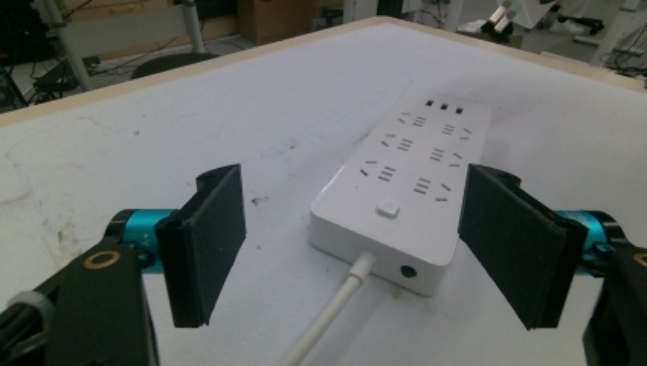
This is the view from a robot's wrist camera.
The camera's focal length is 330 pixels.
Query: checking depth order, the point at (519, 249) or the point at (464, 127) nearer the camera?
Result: point at (519, 249)
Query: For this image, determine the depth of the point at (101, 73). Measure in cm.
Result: 182.7
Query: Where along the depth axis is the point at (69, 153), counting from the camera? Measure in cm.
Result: 28.3
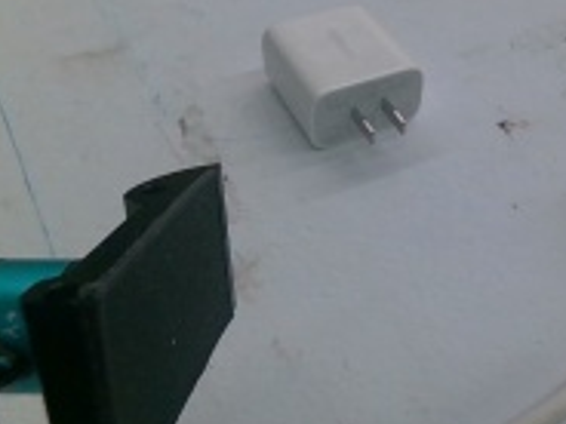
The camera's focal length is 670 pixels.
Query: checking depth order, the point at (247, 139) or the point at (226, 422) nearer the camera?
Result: point at (226, 422)
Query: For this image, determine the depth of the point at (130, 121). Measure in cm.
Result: 27.5
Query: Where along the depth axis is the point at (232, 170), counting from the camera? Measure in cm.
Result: 25.4
